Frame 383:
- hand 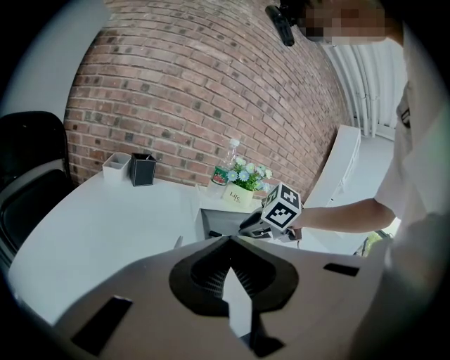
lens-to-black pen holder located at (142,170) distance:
35.7 centimeters
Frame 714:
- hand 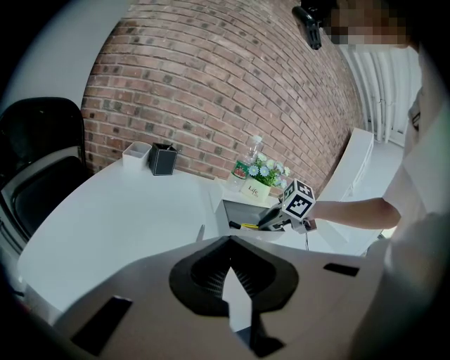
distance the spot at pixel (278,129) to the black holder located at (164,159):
65.5 centimeters
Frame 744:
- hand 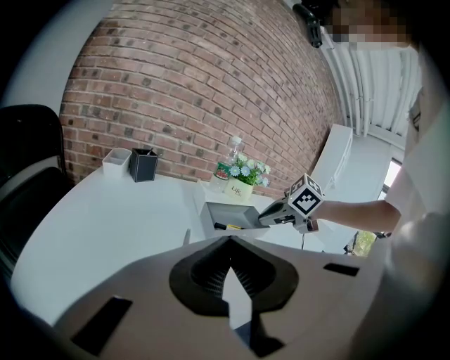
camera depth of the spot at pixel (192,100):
40.9 centimeters
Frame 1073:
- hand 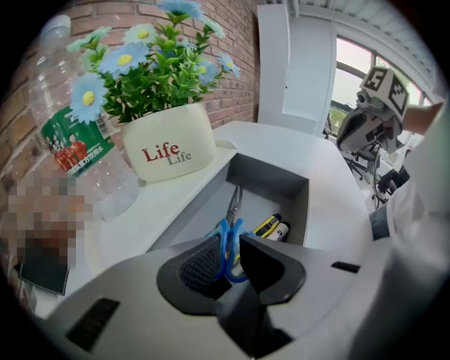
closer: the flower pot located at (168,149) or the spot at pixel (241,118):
the flower pot located at (168,149)
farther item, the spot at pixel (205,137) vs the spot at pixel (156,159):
the spot at pixel (205,137)
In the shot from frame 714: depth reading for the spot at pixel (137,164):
34.9 centimeters
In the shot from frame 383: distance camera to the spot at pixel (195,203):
36.3 centimeters
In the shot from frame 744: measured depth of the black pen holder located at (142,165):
34.8 centimeters
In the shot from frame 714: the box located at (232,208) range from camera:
40.4 centimeters
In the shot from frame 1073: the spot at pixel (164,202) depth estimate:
10.2 centimeters
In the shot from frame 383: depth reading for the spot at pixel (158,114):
37.9 centimeters
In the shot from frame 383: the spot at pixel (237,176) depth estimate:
36.0 centimeters
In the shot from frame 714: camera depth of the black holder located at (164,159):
38.8 centimeters
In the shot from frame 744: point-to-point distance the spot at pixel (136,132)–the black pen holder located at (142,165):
18.3 centimeters
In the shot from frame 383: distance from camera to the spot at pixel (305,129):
72.3 centimeters
